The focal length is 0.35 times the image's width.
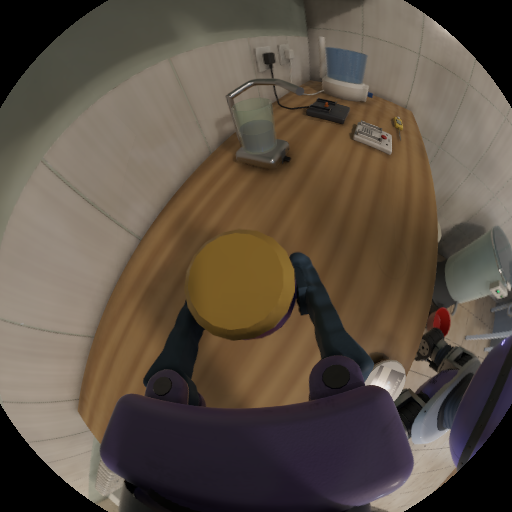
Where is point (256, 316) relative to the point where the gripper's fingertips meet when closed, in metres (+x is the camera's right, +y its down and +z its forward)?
(0.003, 0.006, -0.067)

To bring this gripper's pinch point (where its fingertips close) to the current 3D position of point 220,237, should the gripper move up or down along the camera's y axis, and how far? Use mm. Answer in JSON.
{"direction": "up", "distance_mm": 27}

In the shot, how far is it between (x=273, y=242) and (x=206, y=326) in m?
0.05

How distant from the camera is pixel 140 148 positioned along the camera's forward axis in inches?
8.48

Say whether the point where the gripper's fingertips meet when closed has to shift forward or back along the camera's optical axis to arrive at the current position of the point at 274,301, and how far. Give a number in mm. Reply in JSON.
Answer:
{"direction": "back", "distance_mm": 66}

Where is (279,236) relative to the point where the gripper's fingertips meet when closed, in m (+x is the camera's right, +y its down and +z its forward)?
(0.037, -0.046, 0.121)

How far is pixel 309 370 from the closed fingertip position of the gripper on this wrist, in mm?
151

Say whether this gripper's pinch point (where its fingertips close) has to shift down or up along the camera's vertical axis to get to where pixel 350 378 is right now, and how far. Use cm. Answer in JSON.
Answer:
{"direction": "down", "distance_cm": 2.1}

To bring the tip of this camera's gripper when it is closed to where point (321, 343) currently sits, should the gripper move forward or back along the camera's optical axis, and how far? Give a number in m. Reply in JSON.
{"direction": "back", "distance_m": 0.070}

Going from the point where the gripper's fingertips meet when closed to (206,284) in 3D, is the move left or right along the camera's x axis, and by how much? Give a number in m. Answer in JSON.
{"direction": "left", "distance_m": 0.019}

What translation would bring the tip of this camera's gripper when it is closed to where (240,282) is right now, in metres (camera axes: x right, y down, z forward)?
(-0.004, -0.007, -0.061)

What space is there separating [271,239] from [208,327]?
0.05 meters

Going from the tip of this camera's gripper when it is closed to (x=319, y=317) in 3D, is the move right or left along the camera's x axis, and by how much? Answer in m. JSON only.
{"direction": "right", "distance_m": 0.031}

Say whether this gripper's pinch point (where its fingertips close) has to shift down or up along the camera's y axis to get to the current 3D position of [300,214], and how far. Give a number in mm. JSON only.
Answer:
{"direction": "up", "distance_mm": 82}

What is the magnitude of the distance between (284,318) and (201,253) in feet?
0.18

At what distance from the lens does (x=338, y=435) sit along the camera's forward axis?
21 millimetres

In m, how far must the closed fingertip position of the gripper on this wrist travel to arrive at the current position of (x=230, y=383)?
0.16

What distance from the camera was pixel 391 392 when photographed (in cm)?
12.9

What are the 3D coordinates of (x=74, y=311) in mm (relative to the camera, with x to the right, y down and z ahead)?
(-339, 104, 196)

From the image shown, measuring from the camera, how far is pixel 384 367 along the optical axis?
0.15 meters
